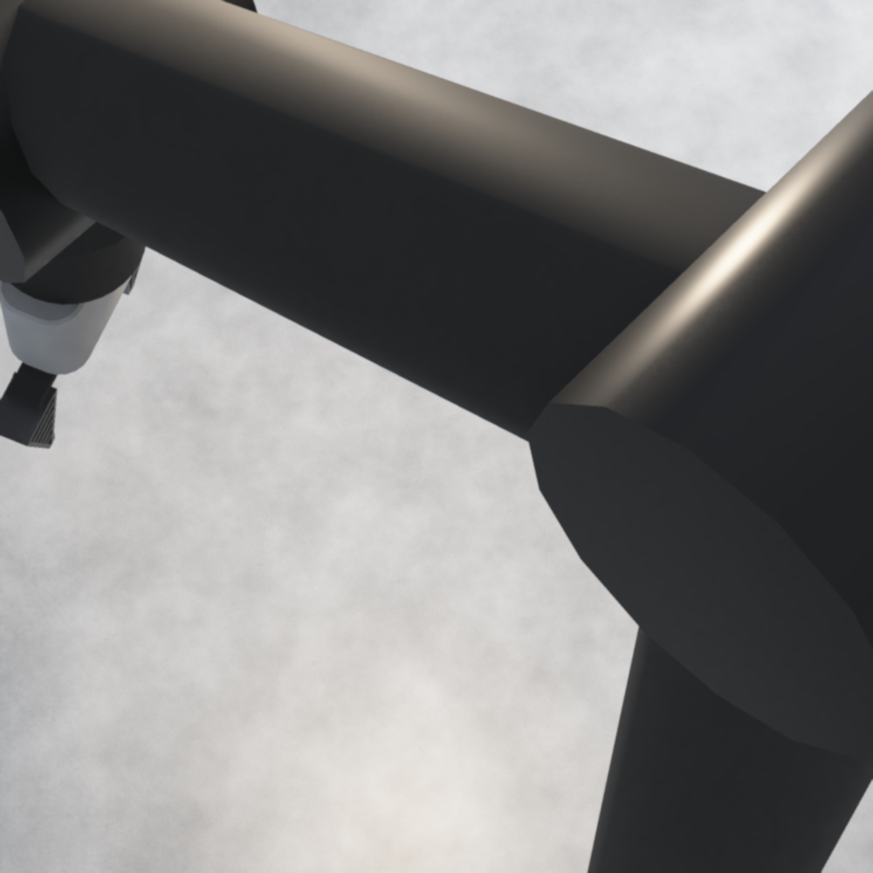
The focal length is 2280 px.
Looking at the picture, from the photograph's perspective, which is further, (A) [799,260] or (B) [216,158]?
(B) [216,158]

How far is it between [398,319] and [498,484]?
2.594ft

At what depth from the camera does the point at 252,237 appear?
0.65 m

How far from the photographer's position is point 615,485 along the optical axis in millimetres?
511

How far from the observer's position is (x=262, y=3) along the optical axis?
154.6cm

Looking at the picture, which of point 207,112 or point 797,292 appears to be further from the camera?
point 207,112

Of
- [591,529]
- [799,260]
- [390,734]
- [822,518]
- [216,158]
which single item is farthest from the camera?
[390,734]

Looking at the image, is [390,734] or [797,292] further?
[390,734]

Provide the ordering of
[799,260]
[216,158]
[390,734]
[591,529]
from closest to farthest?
[799,260]
[591,529]
[216,158]
[390,734]

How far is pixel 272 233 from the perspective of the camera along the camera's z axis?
638 millimetres

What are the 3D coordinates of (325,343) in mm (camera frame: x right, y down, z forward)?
(-70, -58, 1431)

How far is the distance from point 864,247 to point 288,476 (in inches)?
36.17

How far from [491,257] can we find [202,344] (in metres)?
0.88

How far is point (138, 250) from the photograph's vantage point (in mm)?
907

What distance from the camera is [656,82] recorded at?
1517 millimetres

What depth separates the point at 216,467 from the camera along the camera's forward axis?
4.571ft

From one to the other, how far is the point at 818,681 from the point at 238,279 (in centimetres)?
24.0

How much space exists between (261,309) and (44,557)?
0.21 meters

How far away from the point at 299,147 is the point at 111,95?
9.4 centimetres

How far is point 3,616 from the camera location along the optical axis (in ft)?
4.43

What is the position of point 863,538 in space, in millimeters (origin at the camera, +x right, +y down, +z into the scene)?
(88, 21, 468)

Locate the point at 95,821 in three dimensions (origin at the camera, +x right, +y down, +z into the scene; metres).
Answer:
(-0.193, 0.218, 1.296)

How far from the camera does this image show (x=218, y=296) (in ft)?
4.74
